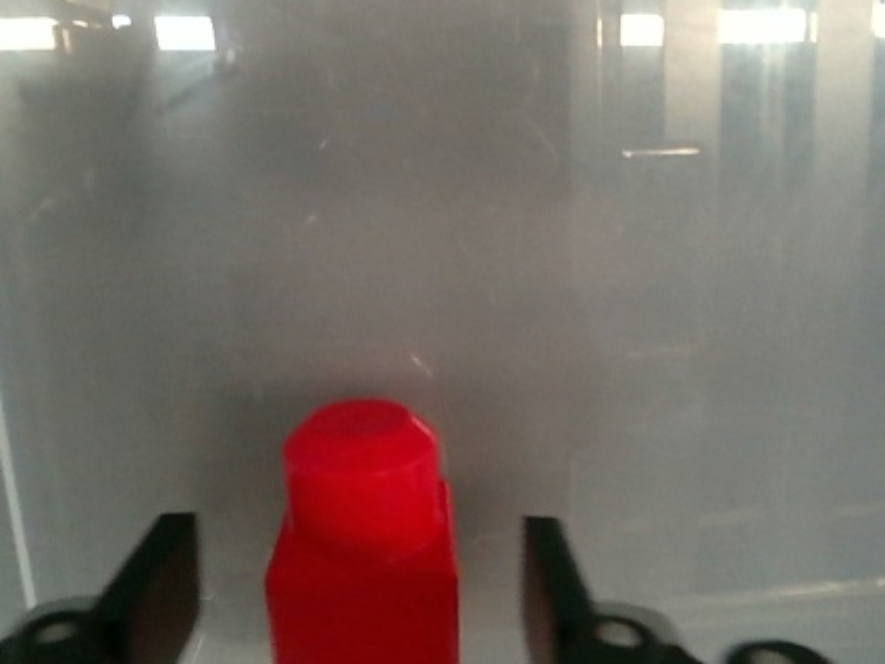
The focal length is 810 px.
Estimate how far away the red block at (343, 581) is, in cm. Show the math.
Real size ≈ 3.1 cm
Opposite edges: (265, 584), (458, 578)
Apparent size = √((458 - 265)² + (584 - 578)²) = 193 px
Depth = focal length × real size / apparent size = 810 × 3.1 / 193 = 13.0 cm
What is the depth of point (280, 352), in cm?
15.7
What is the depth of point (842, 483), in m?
0.165
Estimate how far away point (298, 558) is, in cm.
13.4
